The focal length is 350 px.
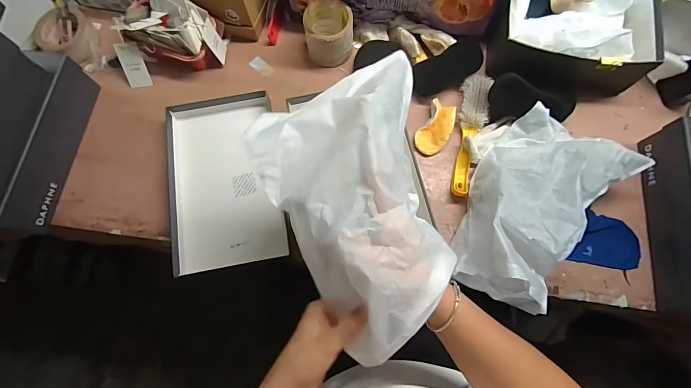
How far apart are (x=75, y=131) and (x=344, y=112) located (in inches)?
21.62

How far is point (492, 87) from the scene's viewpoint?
0.61 meters

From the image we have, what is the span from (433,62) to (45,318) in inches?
51.81

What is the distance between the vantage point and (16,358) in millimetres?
1084

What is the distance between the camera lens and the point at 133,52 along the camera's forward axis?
0.65 m

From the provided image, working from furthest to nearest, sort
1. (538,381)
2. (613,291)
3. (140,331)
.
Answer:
(140,331)
(613,291)
(538,381)

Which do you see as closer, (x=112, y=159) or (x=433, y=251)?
(x=433, y=251)

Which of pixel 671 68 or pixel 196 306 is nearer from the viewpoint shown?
pixel 671 68

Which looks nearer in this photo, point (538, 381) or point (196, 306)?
point (538, 381)

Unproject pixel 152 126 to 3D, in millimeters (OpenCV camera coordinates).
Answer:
(-359, -126, 656)

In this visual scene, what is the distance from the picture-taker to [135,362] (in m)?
1.13

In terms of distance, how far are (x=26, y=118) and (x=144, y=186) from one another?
0.19 meters

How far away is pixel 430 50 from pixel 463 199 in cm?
29.3

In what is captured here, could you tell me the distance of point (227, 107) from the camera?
0.64 metres

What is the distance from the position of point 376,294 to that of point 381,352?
0.06m

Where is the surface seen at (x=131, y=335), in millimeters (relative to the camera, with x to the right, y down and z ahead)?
(-688, 455, 1132)

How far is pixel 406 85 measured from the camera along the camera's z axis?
424 mm

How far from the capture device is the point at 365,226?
0.34 m

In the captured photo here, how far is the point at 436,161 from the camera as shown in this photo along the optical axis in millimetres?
635

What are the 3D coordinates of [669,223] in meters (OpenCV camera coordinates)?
(0.505, 0.046, 0.548)

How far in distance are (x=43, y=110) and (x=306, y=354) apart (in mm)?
584

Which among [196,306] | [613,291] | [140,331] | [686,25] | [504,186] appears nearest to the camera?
[504,186]

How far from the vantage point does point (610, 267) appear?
57.6 centimetres
